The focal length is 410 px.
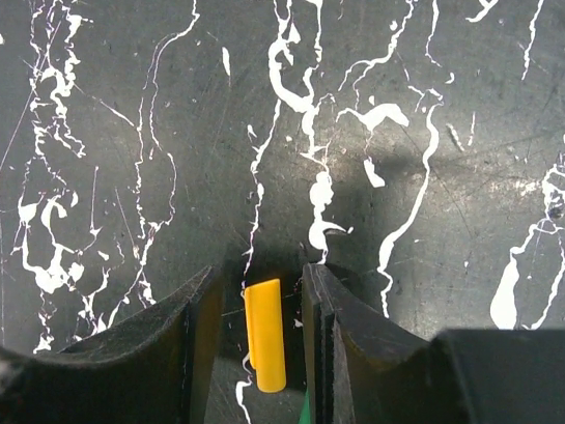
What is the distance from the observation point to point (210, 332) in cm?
12.3

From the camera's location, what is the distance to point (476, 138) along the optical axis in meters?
0.14

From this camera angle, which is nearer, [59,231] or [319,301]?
[319,301]

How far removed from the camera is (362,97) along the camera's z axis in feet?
0.48

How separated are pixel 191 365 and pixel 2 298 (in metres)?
0.14

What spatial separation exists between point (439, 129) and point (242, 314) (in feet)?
0.33

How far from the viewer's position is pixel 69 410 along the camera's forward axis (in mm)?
46

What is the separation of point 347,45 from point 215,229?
8.3cm

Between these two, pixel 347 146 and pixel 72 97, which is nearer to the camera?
pixel 347 146

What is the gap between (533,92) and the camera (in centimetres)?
13.5

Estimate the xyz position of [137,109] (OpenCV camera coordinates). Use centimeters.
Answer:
(-5.8, -4.1, 16.3)

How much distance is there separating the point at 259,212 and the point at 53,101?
99 mm

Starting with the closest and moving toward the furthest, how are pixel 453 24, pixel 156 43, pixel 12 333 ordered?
pixel 453 24 → pixel 156 43 → pixel 12 333

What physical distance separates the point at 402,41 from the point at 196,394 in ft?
0.42

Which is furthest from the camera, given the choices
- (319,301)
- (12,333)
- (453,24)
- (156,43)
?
(12,333)

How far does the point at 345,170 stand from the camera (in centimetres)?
14.8

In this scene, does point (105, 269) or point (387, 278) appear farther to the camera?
point (105, 269)

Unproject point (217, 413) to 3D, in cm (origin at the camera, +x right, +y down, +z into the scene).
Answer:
(-2.7, 8.2, 16.3)

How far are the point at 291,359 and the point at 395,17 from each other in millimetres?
130

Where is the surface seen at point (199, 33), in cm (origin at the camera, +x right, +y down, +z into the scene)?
(-3.1, -6.8, 15.6)

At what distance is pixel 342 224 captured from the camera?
14.9 cm

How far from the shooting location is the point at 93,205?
0.17m

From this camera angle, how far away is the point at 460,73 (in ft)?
0.46
